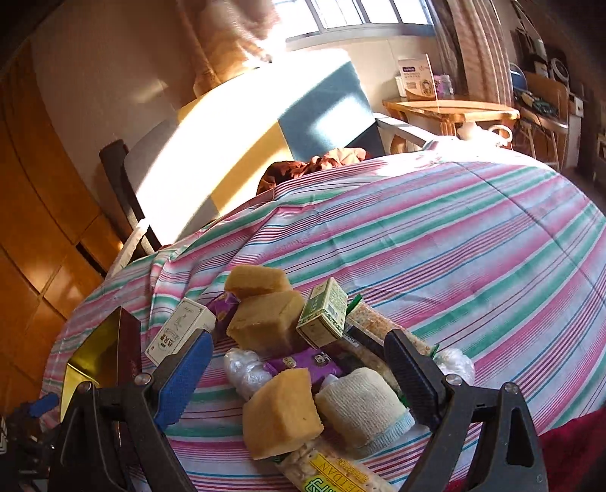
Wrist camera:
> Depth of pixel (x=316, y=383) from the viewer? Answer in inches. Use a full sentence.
The depth of pixel (x=316, y=383) is 7.0in.
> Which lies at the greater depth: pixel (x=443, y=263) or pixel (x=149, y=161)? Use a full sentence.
When pixel (x=443, y=263) and pixel (x=149, y=161) are compared by camera distance, the farther is pixel (x=149, y=161).
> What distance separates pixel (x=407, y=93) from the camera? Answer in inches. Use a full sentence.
The picture puts pixel (x=407, y=93) at a depth of 30.2in.
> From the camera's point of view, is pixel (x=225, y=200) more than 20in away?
Yes.
